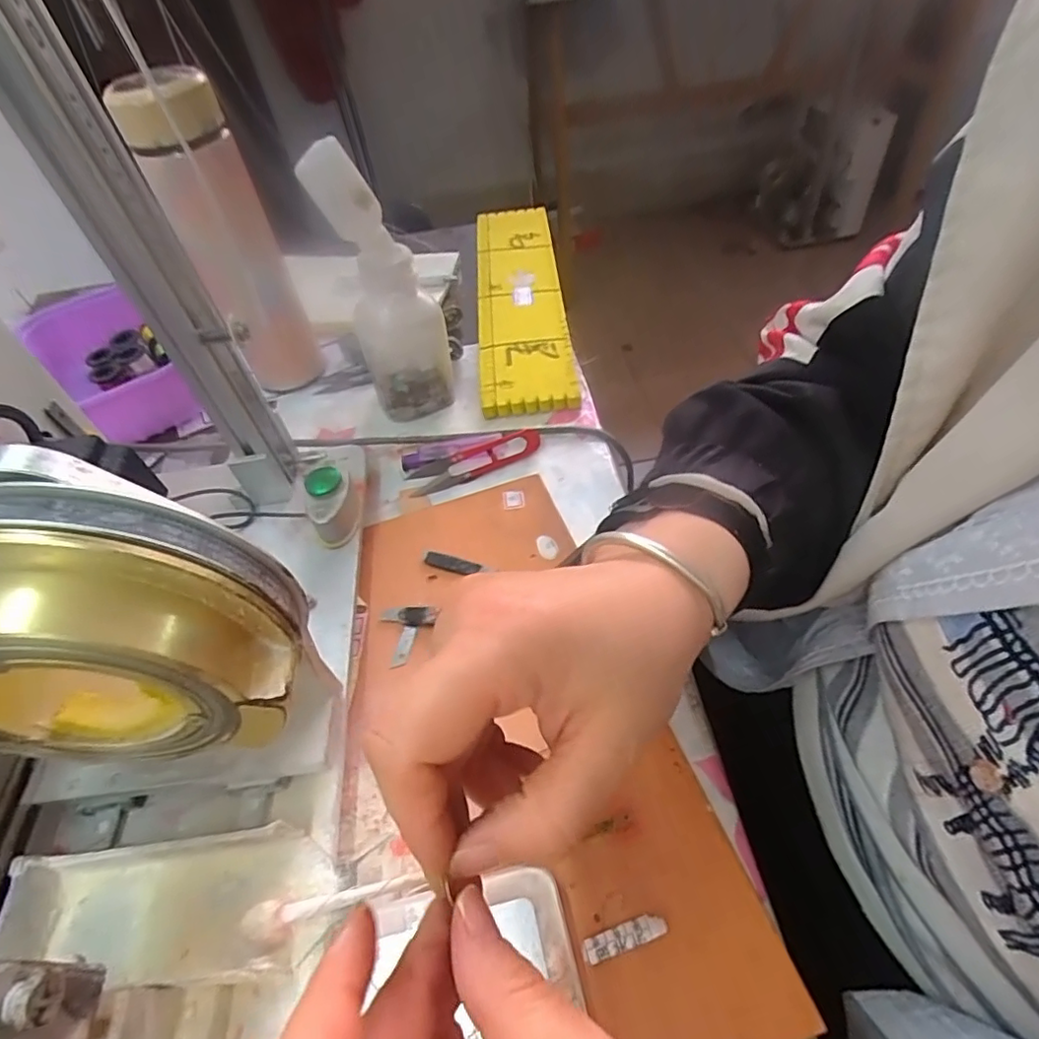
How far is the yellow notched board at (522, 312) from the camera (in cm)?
57.1
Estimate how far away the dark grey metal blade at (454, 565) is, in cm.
37.5
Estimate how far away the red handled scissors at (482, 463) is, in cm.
42.2
